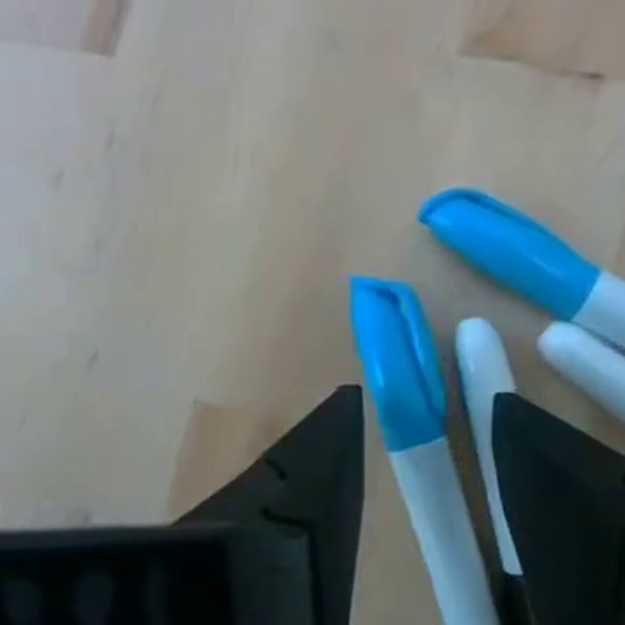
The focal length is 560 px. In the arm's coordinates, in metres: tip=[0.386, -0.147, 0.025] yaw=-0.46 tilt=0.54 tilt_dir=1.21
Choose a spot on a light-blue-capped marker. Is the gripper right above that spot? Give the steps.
Light-blue-capped marker: at (403, 417)
Going straight down, the gripper lands at: (433, 416)
Gap right in the image ≈ -0.006 m
Gap up in the image ≈ 0.000 m
Image right, in the arm's axes = (cos(yaw), sin(yaw)) = (cos(-0.46), sin(-0.46)) = (0.896, -0.444)
Image up, in the arm's axes = (-sin(yaw), cos(yaw)) = (0.444, 0.896)
Move = gap right · image right + gap up · image up = -0.006 · (0.896, -0.444) + 0.000 · (0.444, 0.896) = (-0.005, 0.003) m
Goal = tip + move = (0.386, -0.147) + (-0.005, 0.003) = (0.381, -0.144) m
Distance to move = √((-0.005)² + 0.003²) = 0.006 m
Lined up (within 0.02 m)? 0.006 < 0.02, so yes
